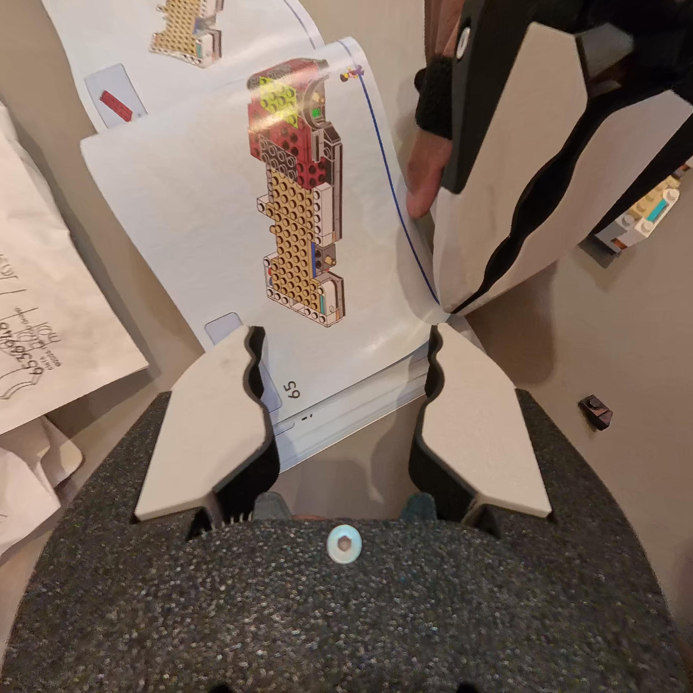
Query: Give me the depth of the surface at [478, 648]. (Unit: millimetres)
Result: approx. 39 millimetres
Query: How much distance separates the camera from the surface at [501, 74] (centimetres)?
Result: approx. 7.8 centimetres
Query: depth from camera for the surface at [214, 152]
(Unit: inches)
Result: approx. 5.0 inches
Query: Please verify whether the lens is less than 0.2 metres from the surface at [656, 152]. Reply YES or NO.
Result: YES
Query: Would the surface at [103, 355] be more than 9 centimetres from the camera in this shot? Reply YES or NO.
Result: YES
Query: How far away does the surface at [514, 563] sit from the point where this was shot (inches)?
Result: approx. 1.9 inches
